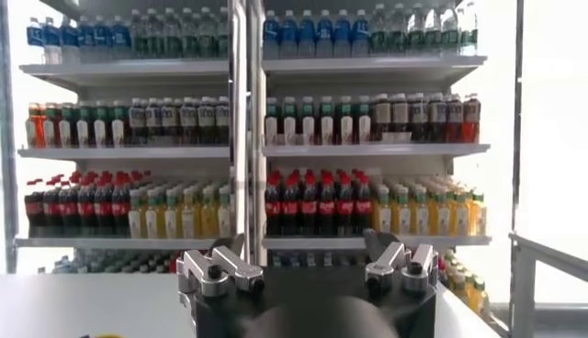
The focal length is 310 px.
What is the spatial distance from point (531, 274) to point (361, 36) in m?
1.03

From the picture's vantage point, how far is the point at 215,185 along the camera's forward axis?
1281mm

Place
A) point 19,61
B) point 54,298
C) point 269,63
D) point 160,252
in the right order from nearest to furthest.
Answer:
point 54,298
point 269,63
point 160,252
point 19,61

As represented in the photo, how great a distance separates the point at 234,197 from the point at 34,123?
3.004ft

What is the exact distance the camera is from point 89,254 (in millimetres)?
1450

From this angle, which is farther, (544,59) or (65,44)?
(544,59)

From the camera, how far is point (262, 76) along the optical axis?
1.19 meters

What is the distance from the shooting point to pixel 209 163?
4.970 feet

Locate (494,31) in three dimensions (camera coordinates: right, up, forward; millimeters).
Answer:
(900, 642, 1376)

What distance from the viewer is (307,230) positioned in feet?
3.91

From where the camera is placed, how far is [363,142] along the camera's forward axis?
1.20 m

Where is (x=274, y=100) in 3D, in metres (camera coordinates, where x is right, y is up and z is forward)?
(-0.091, 0.284, 1.203)

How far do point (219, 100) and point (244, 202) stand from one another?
1.464 feet

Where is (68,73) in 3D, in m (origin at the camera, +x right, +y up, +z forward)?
(-0.942, 0.406, 1.243)

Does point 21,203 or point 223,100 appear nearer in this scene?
point 223,100

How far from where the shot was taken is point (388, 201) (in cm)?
118.1

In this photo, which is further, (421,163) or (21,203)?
(21,203)

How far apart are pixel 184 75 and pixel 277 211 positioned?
697 millimetres

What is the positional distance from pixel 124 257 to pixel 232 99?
3.034 ft

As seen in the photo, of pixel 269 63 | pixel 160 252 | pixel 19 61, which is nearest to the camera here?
pixel 269 63

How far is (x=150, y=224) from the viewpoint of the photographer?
1.20m

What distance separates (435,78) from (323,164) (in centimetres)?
65.6

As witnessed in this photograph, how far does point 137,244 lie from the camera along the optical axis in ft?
3.87
